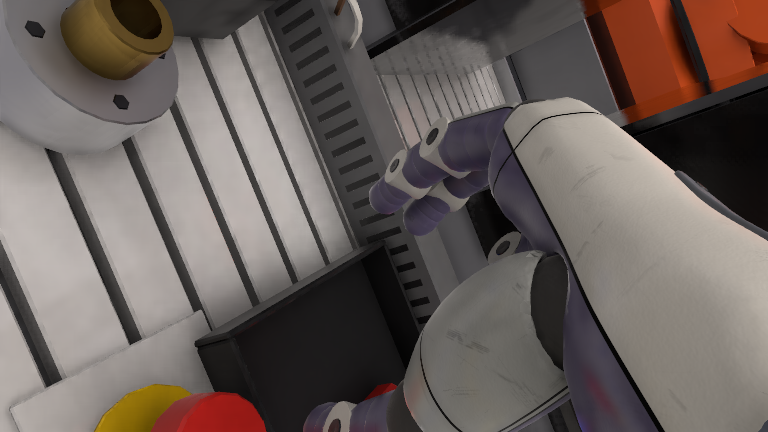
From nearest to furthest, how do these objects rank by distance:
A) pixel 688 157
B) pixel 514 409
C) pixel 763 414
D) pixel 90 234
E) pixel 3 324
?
pixel 763 414 < pixel 514 409 < pixel 3 324 < pixel 90 234 < pixel 688 157

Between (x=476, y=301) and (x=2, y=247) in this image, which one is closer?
(x=476, y=301)

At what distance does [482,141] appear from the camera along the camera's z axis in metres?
0.152

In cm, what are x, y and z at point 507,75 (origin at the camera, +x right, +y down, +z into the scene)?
(15.9, -18.1, 69.1)

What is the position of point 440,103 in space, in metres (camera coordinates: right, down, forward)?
(0.053, -0.106, 0.508)

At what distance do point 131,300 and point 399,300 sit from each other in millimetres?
156

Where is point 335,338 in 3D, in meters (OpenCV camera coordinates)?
(-0.025, 0.063, 0.278)

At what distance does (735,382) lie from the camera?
0.065 m

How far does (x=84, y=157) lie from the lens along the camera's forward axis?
0.198 metres

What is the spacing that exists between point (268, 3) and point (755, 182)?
25.9cm

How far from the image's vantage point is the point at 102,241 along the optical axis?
0.194m

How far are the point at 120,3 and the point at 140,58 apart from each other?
2.3 cm

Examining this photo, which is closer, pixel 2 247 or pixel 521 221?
pixel 521 221

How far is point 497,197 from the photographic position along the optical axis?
0.416ft

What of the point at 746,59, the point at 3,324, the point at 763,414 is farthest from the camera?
the point at 746,59

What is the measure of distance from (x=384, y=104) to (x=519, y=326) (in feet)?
0.798

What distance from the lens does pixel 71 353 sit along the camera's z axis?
0.570ft

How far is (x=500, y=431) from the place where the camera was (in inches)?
4.21

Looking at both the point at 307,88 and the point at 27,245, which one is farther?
the point at 307,88

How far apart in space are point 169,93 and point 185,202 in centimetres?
4.9

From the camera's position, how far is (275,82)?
0.307 metres

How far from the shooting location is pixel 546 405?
0.330 ft

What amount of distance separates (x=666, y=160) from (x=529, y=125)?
0.673ft
